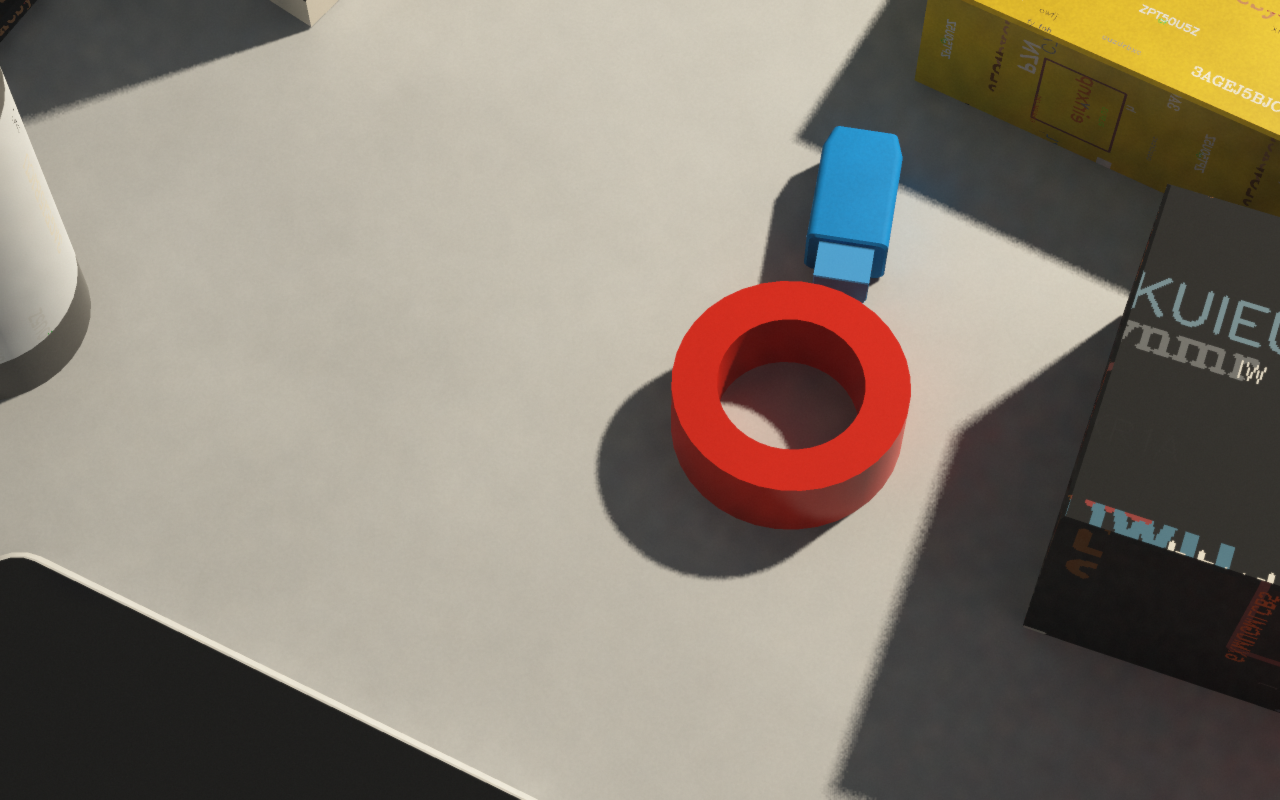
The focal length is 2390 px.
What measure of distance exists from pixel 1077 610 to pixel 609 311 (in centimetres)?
12.8

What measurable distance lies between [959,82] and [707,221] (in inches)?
2.73

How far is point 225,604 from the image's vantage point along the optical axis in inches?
20.07

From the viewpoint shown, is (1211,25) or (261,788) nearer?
(261,788)

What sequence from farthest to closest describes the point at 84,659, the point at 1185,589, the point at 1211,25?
the point at 1211,25, the point at 84,659, the point at 1185,589

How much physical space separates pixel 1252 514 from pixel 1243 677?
46 millimetres

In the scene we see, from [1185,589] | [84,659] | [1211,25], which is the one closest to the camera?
[1185,589]

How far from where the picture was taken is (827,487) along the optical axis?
502 mm

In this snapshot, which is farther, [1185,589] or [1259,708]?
[1259,708]

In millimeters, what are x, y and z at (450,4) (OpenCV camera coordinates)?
(-47, -97, 586)

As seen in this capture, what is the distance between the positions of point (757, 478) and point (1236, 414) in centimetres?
9.9

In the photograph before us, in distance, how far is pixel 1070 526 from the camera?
0.460m

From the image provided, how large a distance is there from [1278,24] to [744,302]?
136 millimetres

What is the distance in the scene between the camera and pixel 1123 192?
0.559 m

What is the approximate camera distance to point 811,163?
22.17 inches

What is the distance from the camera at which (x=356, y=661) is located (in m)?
0.504

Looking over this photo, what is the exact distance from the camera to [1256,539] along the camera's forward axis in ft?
1.498

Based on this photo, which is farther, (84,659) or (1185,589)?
(84,659)

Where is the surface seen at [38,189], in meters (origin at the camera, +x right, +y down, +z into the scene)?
(-0.125, -0.044, 0.497)

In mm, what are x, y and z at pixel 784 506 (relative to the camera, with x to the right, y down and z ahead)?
(31, 23, 508)

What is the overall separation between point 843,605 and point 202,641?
135 mm

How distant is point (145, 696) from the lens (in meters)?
0.491

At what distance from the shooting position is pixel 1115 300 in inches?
21.45
